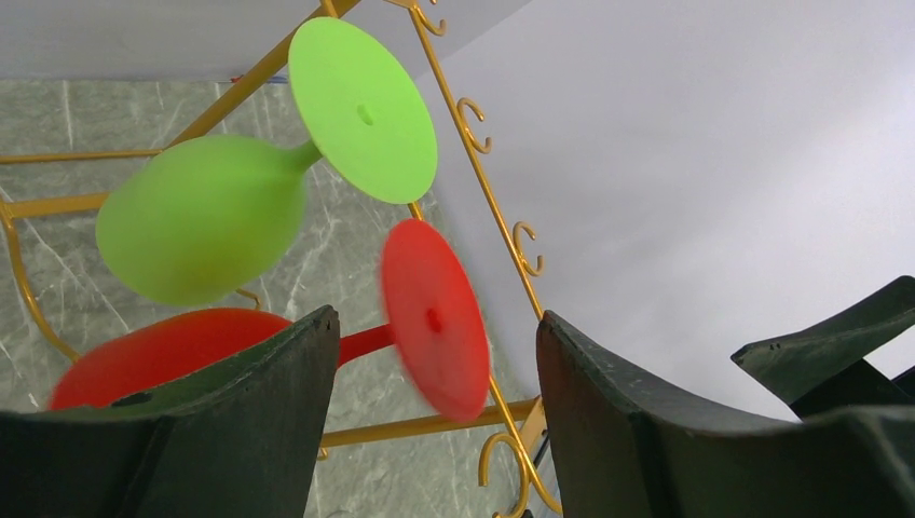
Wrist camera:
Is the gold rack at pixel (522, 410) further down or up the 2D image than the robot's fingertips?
Down

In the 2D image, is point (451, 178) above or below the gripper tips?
Above

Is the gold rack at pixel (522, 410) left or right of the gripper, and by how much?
Right: 0.039 meters

